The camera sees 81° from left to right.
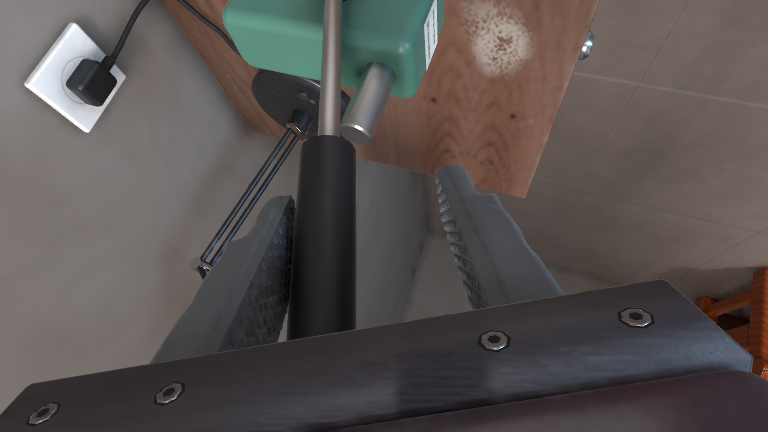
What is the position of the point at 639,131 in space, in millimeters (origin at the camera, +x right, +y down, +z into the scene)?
(976, -323, 1733)

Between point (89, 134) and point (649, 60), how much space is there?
1.537 metres

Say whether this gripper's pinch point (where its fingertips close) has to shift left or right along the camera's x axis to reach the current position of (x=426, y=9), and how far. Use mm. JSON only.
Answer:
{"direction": "right", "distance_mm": 28}

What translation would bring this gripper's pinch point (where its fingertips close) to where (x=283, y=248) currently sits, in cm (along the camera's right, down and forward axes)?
(-2.8, 1.4, -3.0)

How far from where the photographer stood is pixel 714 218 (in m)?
2.082

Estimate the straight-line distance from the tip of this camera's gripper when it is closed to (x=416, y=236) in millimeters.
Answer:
2808

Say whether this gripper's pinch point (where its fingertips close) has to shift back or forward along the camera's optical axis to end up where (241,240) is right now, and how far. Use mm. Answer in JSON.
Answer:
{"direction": "back", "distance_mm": 39}

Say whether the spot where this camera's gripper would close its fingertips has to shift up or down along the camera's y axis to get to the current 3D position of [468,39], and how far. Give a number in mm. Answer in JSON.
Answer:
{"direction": "up", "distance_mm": 174}

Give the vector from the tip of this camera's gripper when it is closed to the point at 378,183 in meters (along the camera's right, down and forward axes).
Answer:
(-0.015, -0.123, 1.578)

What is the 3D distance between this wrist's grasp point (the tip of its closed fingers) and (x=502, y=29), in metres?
0.323

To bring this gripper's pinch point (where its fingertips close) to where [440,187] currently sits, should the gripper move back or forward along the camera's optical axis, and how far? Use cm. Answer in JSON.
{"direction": "back", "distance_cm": 2.1}

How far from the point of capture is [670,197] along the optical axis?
2.049 meters

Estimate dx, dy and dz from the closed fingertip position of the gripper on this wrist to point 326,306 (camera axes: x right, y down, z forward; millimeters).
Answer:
(-11, 31, -47)

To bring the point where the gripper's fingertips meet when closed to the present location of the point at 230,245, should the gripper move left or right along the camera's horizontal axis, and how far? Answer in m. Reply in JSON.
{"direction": "left", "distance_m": 0.043}

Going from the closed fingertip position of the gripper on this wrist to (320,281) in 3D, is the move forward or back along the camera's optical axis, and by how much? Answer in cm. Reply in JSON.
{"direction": "back", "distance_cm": 4.4}

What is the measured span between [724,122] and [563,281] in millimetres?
1844

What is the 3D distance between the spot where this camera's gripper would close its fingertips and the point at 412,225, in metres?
2.551

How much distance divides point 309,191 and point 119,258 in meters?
0.572

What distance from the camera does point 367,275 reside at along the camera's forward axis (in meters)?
1.984

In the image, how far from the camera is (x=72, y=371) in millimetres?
592
